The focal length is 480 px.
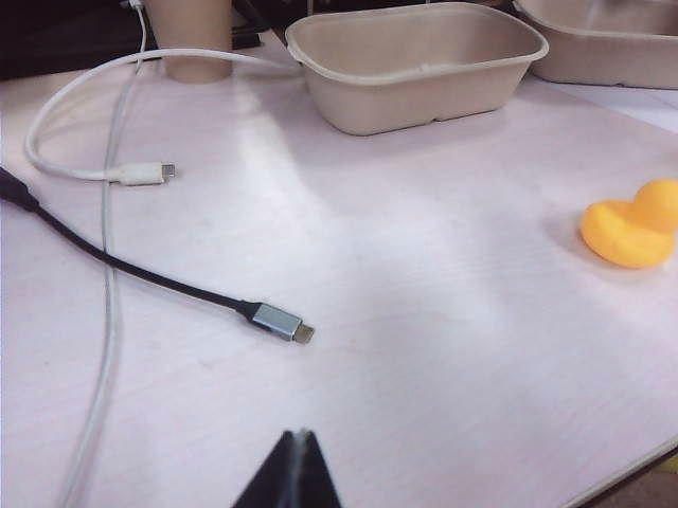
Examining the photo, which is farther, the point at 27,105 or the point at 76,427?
the point at 27,105

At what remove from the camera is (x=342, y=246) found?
0.262 m

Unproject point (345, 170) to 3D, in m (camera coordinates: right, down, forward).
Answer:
(-0.001, -0.055, 0.311)

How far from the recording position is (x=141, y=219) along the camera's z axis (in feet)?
0.881

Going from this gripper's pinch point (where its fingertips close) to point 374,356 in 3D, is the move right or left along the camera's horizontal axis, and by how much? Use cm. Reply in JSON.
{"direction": "right", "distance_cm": 2.1}

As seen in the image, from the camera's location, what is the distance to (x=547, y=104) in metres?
0.387

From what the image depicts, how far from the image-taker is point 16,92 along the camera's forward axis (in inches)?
14.10

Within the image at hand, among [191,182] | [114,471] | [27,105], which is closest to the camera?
[114,471]

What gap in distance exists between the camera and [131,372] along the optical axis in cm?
20.3

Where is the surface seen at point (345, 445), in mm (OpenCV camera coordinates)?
(-1, 73, 185)

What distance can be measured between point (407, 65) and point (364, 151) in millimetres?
127

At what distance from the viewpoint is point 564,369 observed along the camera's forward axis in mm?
214

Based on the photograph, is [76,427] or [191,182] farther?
[191,182]

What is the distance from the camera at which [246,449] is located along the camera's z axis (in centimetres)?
18.3

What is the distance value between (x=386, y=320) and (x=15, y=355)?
0.162 metres

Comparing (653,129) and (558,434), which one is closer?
(558,434)

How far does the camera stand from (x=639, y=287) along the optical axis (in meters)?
0.251

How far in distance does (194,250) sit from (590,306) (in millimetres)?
204

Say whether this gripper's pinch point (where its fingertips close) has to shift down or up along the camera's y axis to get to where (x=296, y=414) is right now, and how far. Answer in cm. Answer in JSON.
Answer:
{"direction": "down", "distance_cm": 2.6}

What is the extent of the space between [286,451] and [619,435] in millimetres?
163

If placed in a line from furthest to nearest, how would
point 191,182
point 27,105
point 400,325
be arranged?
point 27,105 → point 191,182 → point 400,325

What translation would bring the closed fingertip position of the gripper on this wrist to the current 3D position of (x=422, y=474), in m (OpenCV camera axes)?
(0.037, 0.044, 0.084)

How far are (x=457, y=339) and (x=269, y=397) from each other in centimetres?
8.8

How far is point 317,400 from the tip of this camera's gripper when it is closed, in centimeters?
10.5

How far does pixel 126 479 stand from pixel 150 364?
0.047 metres

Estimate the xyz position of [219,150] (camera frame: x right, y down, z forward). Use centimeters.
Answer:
(-8.5, -6.9, 32.0)

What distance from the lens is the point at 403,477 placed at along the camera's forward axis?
178mm
